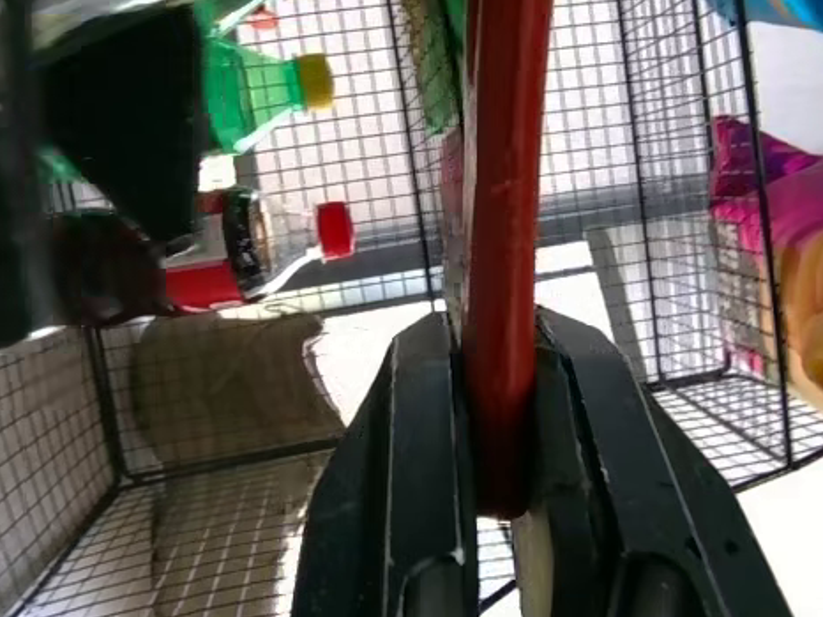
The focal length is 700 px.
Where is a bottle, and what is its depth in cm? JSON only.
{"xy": [256, 241], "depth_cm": 33.6}
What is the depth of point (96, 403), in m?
0.381
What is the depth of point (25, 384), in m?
0.307
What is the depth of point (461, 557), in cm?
5.8
